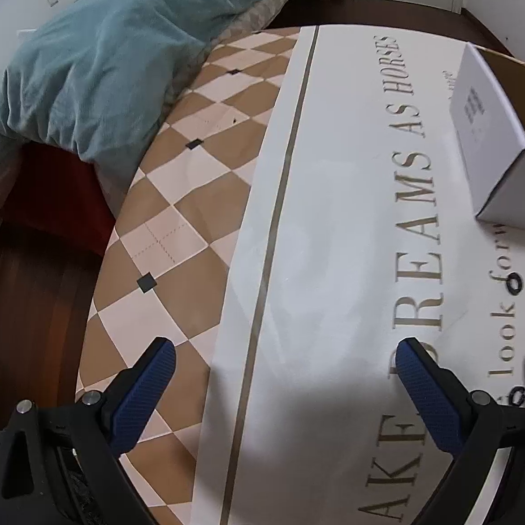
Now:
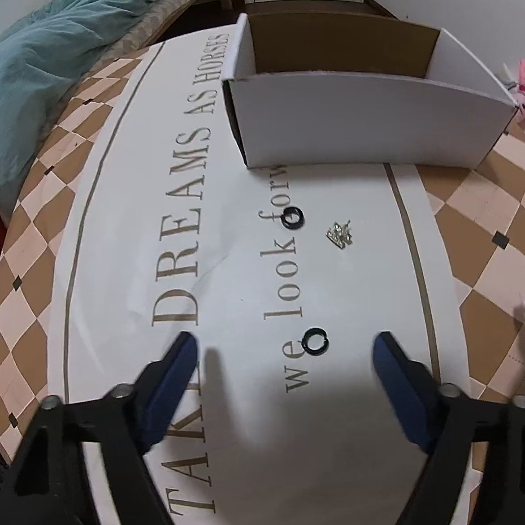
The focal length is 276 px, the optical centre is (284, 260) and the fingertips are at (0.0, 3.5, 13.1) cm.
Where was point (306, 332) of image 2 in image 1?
[513, 389]
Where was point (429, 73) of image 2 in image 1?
out of view
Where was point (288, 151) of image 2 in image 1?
[517, 216]
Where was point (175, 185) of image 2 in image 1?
[406, 217]
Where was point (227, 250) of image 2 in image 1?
[465, 307]
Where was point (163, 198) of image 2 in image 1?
[393, 228]
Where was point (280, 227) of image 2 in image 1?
[505, 290]
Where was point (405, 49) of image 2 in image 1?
out of view
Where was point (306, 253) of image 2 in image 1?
[520, 319]
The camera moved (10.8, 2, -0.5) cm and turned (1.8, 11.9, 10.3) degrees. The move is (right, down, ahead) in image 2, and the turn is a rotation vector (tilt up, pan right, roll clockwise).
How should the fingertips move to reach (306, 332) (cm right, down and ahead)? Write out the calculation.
In image 1: (513, 389)
Lens distortion: too large to triangulate
Depth by eye ≈ 13.2 cm
Right of the camera ≈ 1.1 cm
Down from the camera ≈ 3.6 cm
Offset = (right, down, depth) - fingertips = (1.1, 3.6, 13.2) - (0.0, 3.5, 13.1) = (1.1, 0.1, 0.1) cm
Would the fingertips close on that exact spot? yes
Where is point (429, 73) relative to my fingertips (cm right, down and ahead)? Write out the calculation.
In image 1: out of view, so can't triangulate
Depth by eye ≈ 19.1 cm
Right of the camera ≈ 13.9 cm
Down from the camera ≈ -17.9 cm
Offset = (right, down, depth) - fingertips = (13.9, -17.9, 19.1) - (0.0, 3.5, 13.1) = (13.9, -21.4, 6.0) cm
Would the fingertips close on that exact spot? no
